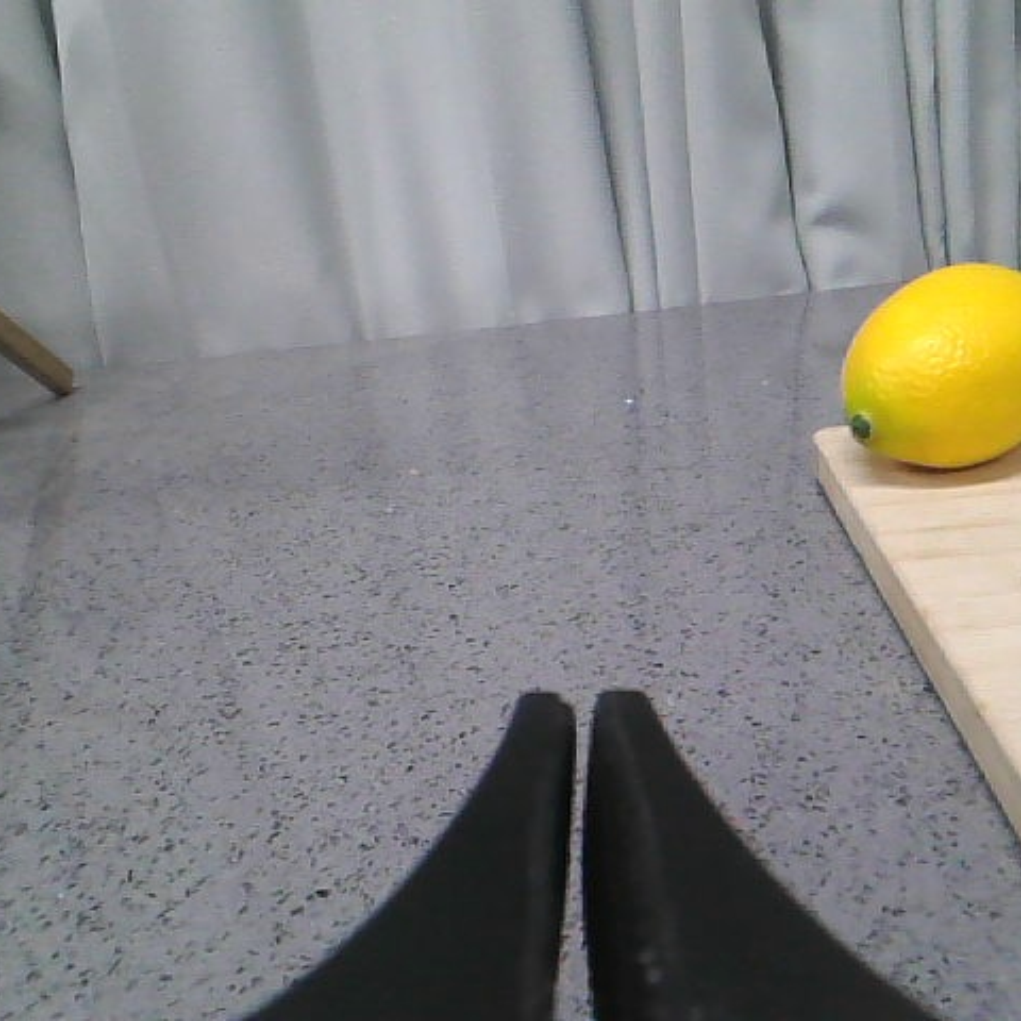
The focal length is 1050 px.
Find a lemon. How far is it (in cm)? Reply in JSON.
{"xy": [958, 366], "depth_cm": 33.8}
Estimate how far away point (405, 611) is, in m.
0.357
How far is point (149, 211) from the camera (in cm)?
69.5
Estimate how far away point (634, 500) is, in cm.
42.4
